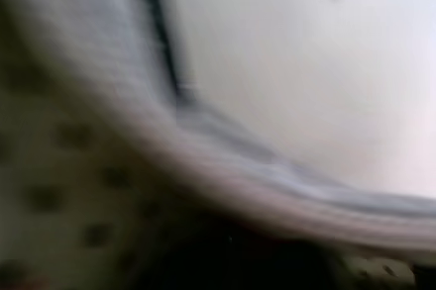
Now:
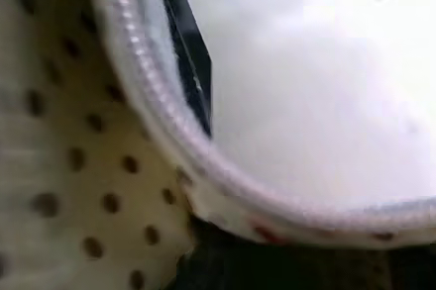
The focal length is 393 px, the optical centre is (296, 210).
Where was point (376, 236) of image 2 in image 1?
moved
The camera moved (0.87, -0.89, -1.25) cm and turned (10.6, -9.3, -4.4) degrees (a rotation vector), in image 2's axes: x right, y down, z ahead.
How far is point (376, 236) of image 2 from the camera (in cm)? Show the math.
In image 1: it moved, so can't triangulate
Depth by eye ≈ 5.8 cm
